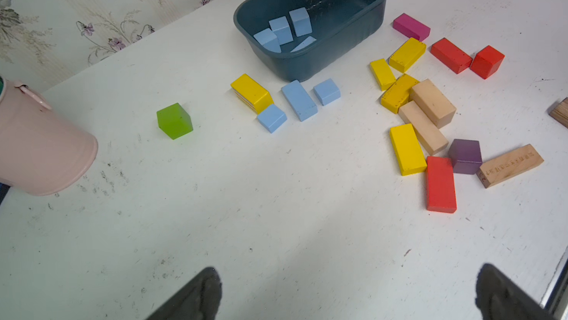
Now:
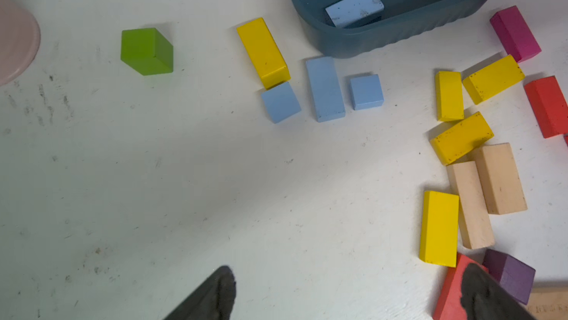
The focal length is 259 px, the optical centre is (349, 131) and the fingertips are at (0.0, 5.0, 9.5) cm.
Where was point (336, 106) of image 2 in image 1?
[310, 108]
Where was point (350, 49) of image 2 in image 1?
[308, 71]
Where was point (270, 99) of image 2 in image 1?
[264, 117]
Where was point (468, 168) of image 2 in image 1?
[410, 106]
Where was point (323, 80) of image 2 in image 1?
[296, 95]
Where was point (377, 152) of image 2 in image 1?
[347, 123]
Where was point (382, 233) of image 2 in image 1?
[370, 170]
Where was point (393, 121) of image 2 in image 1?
[352, 102]
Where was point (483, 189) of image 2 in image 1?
[424, 112]
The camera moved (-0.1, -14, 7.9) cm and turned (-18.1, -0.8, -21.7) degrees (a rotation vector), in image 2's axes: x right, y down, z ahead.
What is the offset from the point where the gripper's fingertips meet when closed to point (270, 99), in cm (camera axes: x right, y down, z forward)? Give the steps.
Same point in image 1: (264, 117)
Lens distortion: small
With the camera's turn undone = (264, 117) rotated by (18.1, 0.8, 21.7) degrees = (289, -1)
Shift in y = -1 - 99 = -100 px
Pixels from centre = -1 - 131 = -132 px
Depth = (focal length × move down - pixels from centre × move ahead) / shift = (259 × (-14) - (-132) × 7.9) / (-100) = (-3626 - (-1042.8)) / (-100) = -2583.2 / (-100) = 25.8 cm
Right of the camera ≈ -7.8 cm
Down from the camera ≈ -3.0 cm
Offset = (right, down, depth) - fingertips = (-7.8, -3.0, 25.8) - (0.0, 5.0, 9.5) = (-7.8, -8.0, 16.3) cm
Would closing now pinch that exact spot? no
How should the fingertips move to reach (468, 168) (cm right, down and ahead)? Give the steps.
Same point in image 1: (410, 106)
Lens distortion: small
With the camera's turn undone = (410, 106) rotated by (18.1, 0.8, 21.7) degrees = (440, 48)
Shift in y = 48 - 168 = -120 px
Pixels from centre = 48 - 131 = -83 px
Depth = (focal length × move down - pixels from centre × move ahead) / shift = (259 × (-14) - (-83) × 7.9) / (-120) = (-3626 - (-655.7)) / (-120) = -2970.3 / (-120) = 24.8 cm
Right of the camera = (x - centre x) × depth / focal length = (468 - 349) × 24.8 / 259 = 11.4 cm
Down from the camera = (y - centre y) × depth / focal length = (168 - 131) × 24.8 / 259 = 3.5 cm
Offset = (right, down, depth) - fingertips = (11.4, 3.5, 24.8) - (0.0, 5.0, 9.5) = (11.4, -1.5, 15.3) cm
Would closing now pinch that exact spot? no
